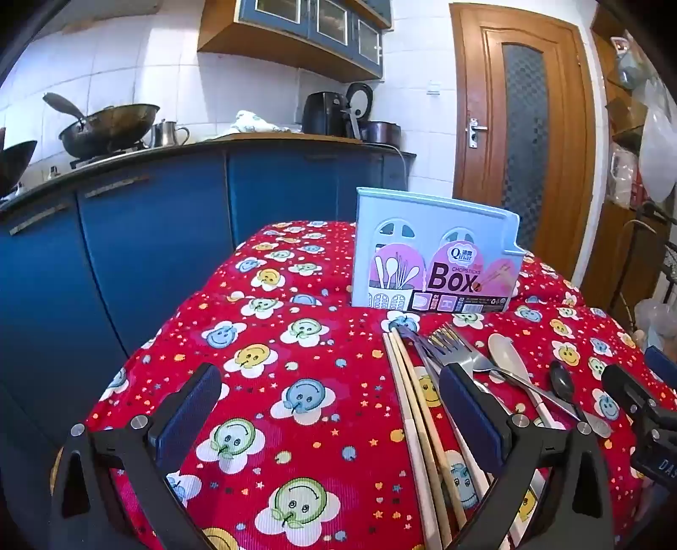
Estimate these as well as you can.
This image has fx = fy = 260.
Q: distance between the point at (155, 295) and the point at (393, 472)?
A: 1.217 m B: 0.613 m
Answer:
B: 0.613 m
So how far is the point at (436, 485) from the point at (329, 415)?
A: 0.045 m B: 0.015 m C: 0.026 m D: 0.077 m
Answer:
D: 0.077 m
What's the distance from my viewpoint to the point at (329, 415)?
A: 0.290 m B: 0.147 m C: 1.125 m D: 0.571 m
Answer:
B: 0.147 m
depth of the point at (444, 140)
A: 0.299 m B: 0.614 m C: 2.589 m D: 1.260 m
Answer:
D: 1.260 m
